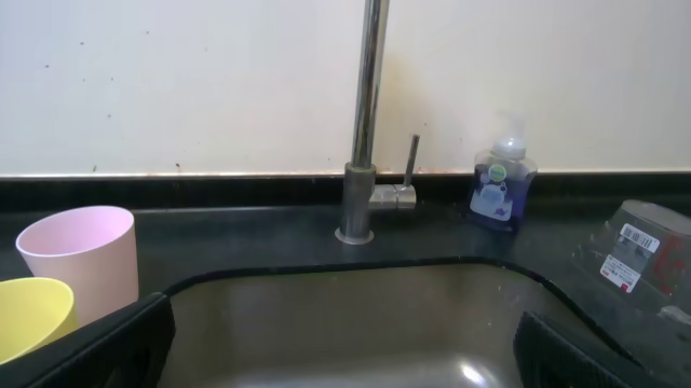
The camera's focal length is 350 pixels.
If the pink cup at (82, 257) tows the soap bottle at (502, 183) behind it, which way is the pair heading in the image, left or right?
left

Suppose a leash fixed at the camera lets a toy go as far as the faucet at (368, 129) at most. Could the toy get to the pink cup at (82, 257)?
yes

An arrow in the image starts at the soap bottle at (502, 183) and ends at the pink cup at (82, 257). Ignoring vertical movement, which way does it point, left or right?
left

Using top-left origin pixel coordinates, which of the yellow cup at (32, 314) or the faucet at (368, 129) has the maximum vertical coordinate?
the yellow cup

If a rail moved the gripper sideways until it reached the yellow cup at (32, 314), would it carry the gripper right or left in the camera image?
left

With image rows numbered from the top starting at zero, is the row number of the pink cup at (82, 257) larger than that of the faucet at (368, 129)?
yes

